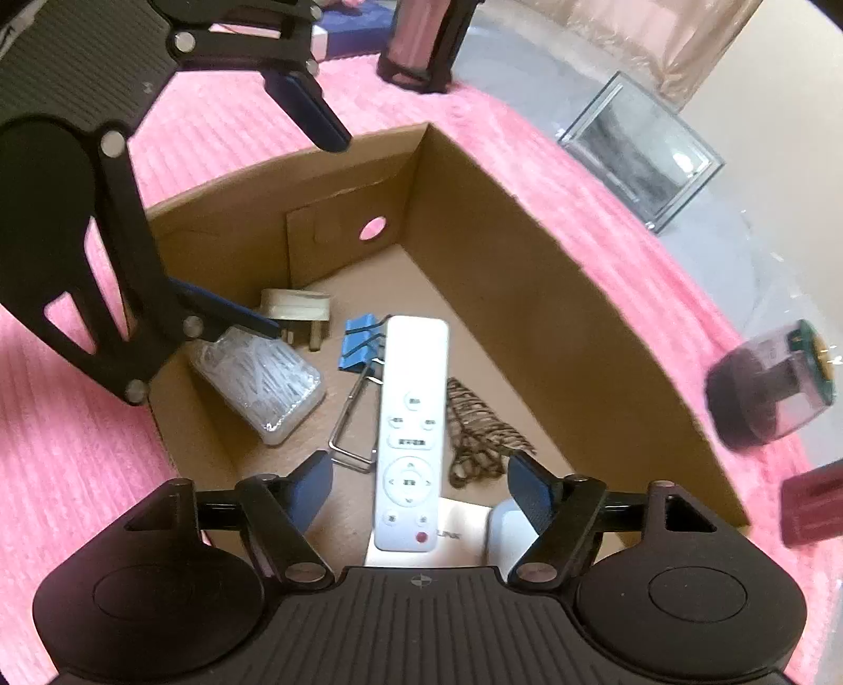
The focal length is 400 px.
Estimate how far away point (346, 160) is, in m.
0.22
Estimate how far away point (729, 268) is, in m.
0.55
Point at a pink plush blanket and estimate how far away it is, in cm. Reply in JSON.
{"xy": [98, 452], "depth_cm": 20.3}
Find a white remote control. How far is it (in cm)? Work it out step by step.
Pixel: (411, 441)
Opposite edges: (404, 551), (418, 317)
Size in pixels = √((418 − 404)² + (551 − 317)²) = 234 px
True size ≈ 14.5 cm
Depth = focal length × true size / size in pixels = 400 × 14.5 / 234 = 24.8 cm
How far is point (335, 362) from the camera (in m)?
0.28
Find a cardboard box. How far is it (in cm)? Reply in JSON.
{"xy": [540, 343], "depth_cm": 25.0}
